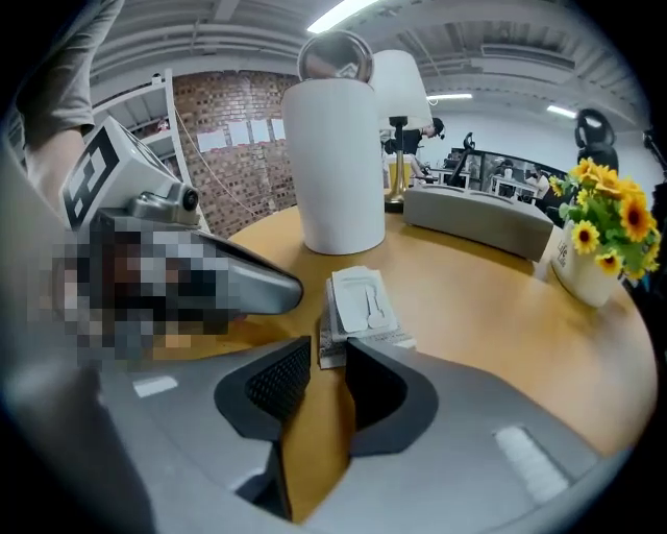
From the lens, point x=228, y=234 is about 69in away.
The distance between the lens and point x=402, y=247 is 8in.
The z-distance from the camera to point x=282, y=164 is 76in.
